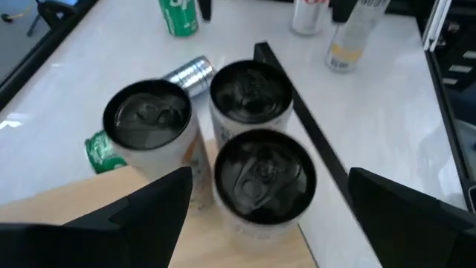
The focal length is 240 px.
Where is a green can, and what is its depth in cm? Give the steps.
Position in the image: (106, 161)
Opposite edges: (91, 138), (111, 169)
Size in pixels = √((111 - 91)² + (169 - 138)²) = 37 px
Actual size ≈ 4.7 cm
Distance from the camera = focal length · actual size / size in pixels = 240 · 4.7 / 37 = 30.5 cm
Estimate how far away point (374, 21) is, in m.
0.352
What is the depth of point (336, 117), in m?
0.388
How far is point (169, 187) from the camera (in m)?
0.083
